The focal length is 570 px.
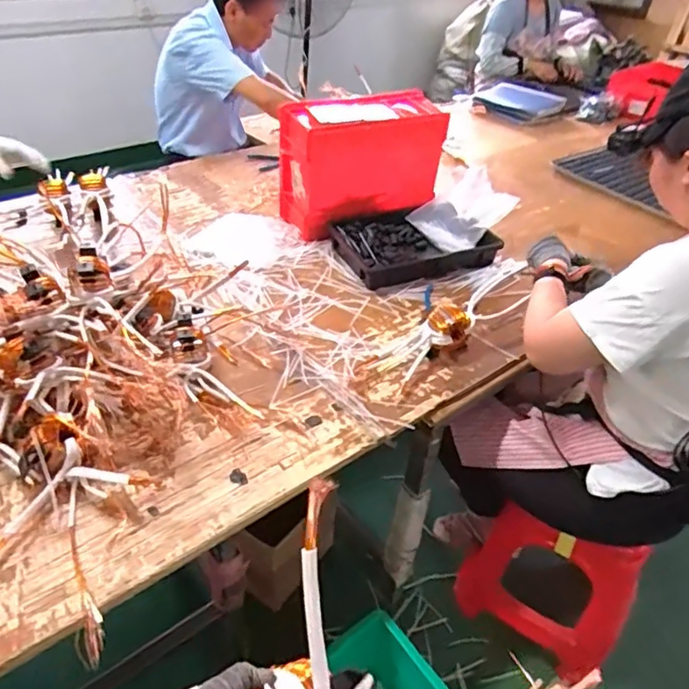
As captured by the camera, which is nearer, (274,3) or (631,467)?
(631,467)

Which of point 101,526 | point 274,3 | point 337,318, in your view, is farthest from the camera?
point 274,3

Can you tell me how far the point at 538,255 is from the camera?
3.770ft

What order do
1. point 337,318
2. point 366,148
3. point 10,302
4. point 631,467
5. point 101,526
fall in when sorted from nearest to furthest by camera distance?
point 101,526 < point 10,302 < point 631,467 < point 337,318 < point 366,148

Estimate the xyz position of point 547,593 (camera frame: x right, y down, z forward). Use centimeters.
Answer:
(54.7, 66.9, 153.7)

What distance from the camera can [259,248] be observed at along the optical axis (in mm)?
1357

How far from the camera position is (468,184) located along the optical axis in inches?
55.82

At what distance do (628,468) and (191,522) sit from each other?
2.406ft

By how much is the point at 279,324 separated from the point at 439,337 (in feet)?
1.032

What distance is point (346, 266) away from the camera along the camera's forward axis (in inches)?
53.40

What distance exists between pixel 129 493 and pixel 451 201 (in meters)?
1.018

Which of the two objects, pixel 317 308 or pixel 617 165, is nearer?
pixel 317 308

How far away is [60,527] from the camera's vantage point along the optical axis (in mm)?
782

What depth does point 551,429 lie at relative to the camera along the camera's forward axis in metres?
1.099

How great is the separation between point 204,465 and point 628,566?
0.917 meters

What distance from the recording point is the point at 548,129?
2.100 metres

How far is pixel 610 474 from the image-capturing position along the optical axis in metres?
1.003

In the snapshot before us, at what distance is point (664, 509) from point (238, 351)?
842mm

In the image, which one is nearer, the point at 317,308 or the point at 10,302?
the point at 10,302

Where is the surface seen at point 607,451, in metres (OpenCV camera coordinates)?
(0.471, 0.193, 1.023)

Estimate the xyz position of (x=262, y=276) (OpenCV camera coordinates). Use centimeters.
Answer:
(-18.3, -15.2, 127.4)

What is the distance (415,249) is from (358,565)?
2.840ft

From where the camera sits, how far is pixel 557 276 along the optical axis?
42.95 inches
